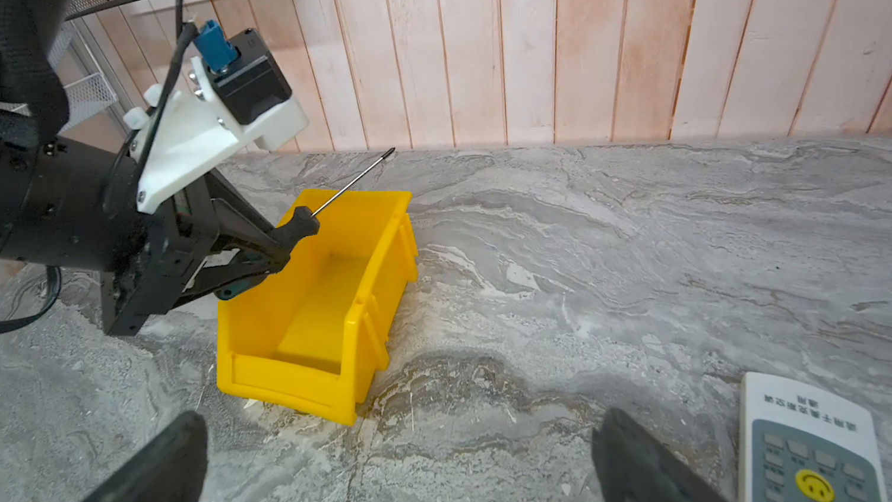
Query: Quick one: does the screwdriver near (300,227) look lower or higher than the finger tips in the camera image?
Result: Higher
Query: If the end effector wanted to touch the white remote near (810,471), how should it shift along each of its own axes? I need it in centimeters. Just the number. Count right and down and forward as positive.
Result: [21.7, 12.4, 6.3]
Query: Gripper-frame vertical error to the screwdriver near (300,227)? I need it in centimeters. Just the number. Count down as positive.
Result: 5.4
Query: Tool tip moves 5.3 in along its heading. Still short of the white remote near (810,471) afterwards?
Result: No
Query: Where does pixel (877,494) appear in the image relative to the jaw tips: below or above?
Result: Below
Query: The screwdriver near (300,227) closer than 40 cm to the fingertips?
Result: Yes
